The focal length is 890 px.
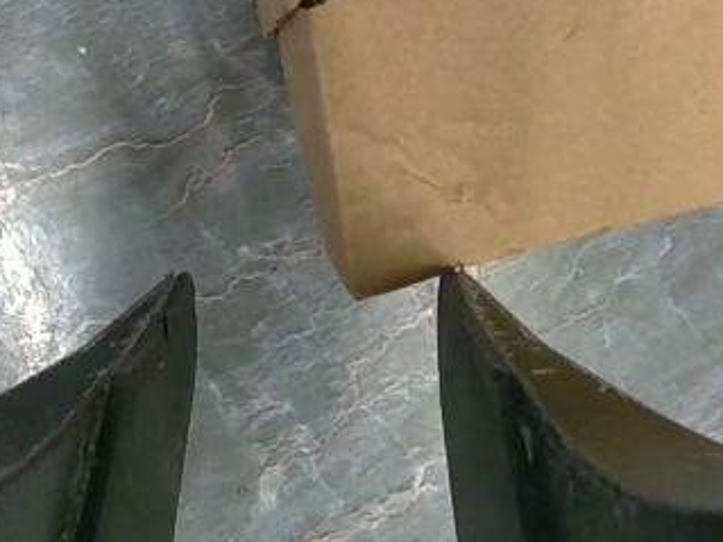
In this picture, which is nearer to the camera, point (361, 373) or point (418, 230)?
point (418, 230)

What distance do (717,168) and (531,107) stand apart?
0.03 m

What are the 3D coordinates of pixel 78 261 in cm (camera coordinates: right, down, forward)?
(-5.5, -0.2, 17.1)

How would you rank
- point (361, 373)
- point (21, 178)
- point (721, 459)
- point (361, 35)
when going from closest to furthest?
point (721, 459), point (361, 35), point (21, 178), point (361, 373)

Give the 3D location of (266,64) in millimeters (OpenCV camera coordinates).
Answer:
(-19, -41, 172)

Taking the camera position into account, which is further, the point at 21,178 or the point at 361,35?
the point at 21,178

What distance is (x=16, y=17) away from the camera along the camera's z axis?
0.529ft

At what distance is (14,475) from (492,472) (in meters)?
0.05

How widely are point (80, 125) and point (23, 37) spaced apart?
0.02 m

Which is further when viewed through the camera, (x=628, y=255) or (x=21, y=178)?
(x=628, y=255)

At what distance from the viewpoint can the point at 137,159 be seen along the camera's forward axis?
0.559ft

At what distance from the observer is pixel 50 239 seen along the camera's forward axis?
0.17 m

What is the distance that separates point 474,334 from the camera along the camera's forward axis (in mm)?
118

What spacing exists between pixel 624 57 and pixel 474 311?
46 mm

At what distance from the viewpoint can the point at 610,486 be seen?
66mm

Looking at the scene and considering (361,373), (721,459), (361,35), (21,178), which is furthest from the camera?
(361,373)

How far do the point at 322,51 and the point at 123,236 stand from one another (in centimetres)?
6.7

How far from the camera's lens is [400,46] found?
0.416 feet

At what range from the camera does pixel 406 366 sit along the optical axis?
188 mm

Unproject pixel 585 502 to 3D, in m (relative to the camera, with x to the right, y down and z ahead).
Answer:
(0.017, 0.017, 0.069)

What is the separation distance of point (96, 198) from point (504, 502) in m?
0.10

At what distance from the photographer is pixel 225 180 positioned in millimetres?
174

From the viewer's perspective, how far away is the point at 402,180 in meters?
0.14
